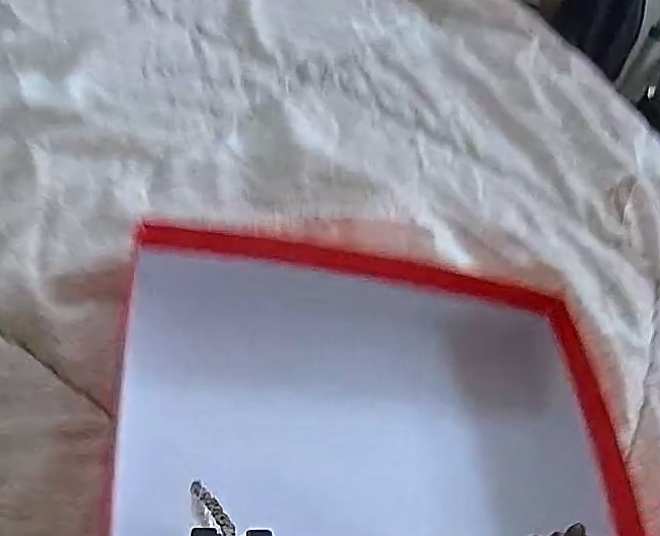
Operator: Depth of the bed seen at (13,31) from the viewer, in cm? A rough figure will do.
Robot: Roughly 39 centimeters.
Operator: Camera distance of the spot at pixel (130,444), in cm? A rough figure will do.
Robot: I'd estimate 21 centimeters.
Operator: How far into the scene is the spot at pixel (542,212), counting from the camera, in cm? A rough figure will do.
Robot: Approximately 40 centimeters.
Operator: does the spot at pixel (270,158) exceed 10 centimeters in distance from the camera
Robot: Yep
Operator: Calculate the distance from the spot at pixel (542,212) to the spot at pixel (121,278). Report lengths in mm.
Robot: Best guess: 274 millimeters.
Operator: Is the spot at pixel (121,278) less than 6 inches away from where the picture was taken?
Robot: Nope
